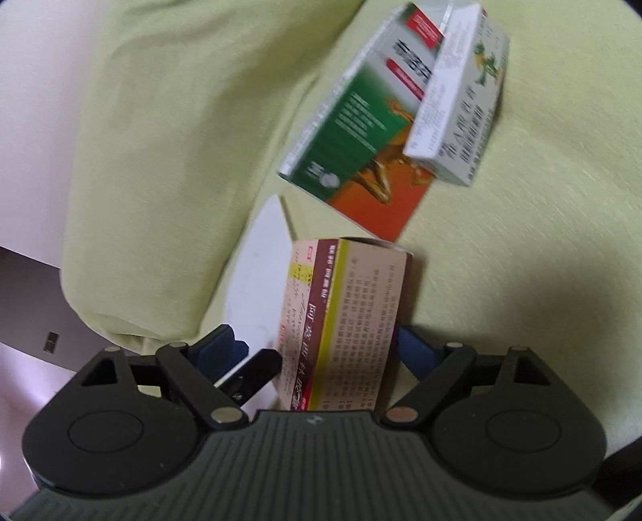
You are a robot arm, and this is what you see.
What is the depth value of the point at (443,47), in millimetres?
129 millimetres.
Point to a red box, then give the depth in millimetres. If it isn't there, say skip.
(345,321), 119 millimetres
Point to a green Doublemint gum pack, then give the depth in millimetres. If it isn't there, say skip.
skip
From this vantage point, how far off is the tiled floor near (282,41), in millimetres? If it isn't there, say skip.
skip
